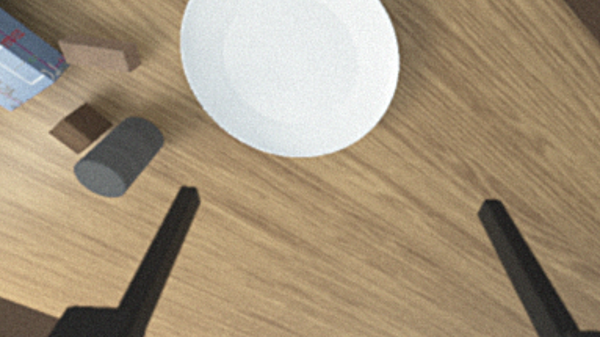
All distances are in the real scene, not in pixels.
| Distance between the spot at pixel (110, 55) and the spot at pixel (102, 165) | 90 millimetres |
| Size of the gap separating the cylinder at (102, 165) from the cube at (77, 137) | 7 millimetres |
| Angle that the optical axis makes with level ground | 47 degrees |
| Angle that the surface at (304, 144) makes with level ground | 26 degrees |
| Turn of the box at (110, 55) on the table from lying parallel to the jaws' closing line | 4 degrees |
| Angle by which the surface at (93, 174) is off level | 0 degrees |
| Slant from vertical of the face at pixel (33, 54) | 0 degrees |
